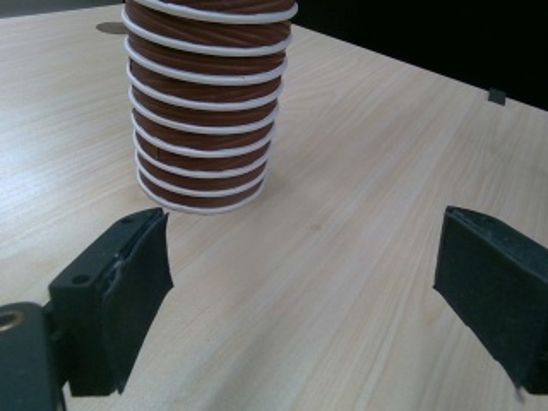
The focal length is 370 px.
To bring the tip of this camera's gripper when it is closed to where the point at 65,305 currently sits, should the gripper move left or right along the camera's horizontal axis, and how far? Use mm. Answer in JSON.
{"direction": "left", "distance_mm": 44}

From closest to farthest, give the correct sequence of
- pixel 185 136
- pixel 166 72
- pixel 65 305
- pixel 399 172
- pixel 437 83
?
pixel 65 305 → pixel 166 72 → pixel 185 136 → pixel 399 172 → pixel 437 83

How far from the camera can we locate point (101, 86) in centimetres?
33.5

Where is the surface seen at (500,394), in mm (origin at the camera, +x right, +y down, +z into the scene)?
(103, 86, 169)

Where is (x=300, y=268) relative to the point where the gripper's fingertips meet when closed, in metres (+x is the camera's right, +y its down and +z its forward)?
(0.007, 0.027, 0.095)

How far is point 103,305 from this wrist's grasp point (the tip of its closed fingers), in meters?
0.062

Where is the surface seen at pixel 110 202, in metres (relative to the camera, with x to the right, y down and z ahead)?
(-0.099, -0.002, 0.223)

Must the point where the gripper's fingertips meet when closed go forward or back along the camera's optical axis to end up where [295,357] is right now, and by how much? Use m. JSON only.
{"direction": "forward", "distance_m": 0.054}

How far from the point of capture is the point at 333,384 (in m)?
0.161

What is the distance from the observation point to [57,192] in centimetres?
22.2

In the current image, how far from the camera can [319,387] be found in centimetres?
15.9

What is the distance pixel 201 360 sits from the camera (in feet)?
0.523

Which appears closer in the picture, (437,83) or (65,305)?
(65,305)

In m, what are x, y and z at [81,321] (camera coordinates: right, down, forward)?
(-0.034, 0.021, 0.065)

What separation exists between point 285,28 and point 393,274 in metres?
0.147

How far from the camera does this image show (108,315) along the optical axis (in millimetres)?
68

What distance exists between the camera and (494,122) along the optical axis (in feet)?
1.368

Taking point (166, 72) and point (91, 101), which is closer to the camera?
point (166, 72)

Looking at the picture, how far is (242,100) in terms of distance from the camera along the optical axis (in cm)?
19.0

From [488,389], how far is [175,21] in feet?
0.714

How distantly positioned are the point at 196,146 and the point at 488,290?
6.19 inches

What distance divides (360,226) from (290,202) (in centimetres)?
4.9

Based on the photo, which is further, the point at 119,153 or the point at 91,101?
the point at 91,101

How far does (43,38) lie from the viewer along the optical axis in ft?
1.293

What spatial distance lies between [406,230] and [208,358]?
0.507ft

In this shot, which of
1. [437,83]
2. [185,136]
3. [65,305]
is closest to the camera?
[65,305]

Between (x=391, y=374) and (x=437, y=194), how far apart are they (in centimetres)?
16.2
